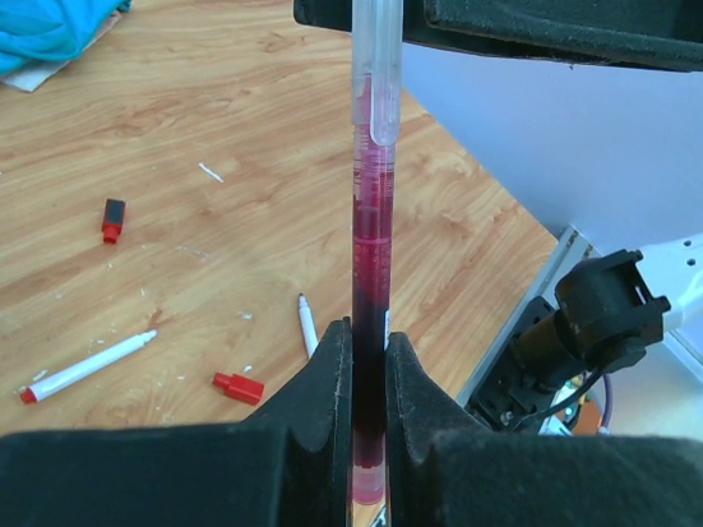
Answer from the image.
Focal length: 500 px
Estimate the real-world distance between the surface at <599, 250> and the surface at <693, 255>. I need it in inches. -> 14.2 inches
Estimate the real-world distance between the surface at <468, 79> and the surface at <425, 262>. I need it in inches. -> 13.2 inches
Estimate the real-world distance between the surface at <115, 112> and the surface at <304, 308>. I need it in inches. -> 9.2 inches
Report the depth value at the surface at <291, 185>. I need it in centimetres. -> 49.1 centimetres
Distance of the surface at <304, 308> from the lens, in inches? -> 15.9 inches
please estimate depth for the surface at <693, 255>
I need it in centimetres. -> 38.0 centimetres
